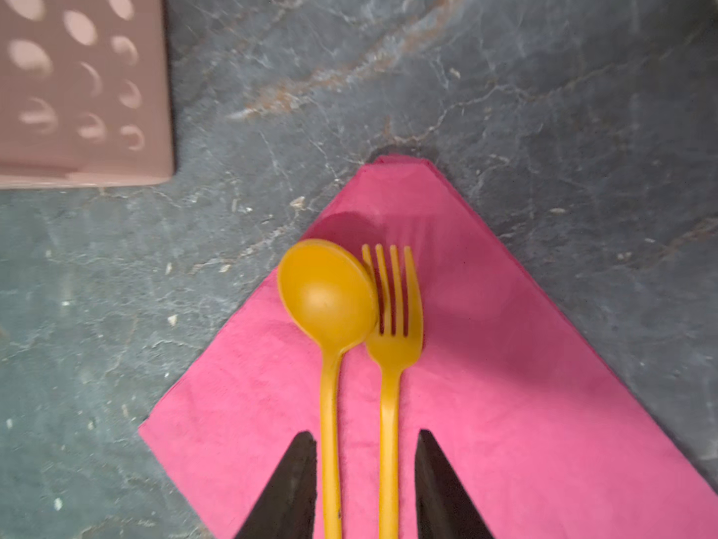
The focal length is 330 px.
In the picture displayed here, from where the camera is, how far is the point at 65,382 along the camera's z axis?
20.3 cm

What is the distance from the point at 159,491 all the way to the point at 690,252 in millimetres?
264

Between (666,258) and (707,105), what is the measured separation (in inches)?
1.69

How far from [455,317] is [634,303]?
57 mm

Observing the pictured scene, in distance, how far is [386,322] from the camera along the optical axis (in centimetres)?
12.7

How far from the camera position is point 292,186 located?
139 mm

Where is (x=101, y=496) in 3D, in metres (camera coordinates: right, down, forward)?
(-0.158, 0.130, 0.208)

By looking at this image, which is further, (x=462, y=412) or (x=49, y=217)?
(x=49, y=217)

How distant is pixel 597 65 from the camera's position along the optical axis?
10.2 centimetres

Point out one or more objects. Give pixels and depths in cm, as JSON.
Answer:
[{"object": "spoon", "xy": [328, 294], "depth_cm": 12.2}, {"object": "fork", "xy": [395, 320], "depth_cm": 12.7}]

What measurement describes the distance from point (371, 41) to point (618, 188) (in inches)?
3.81

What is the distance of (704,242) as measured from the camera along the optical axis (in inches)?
3.93

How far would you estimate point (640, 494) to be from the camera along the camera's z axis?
112mm

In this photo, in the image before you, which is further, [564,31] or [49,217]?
[49,217]

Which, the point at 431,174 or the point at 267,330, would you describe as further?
the point at 267,330

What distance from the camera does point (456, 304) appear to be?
122 mm

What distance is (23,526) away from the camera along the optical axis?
24.0 cm

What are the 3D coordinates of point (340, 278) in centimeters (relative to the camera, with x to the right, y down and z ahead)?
(-0.6, 0.3, 11.8)
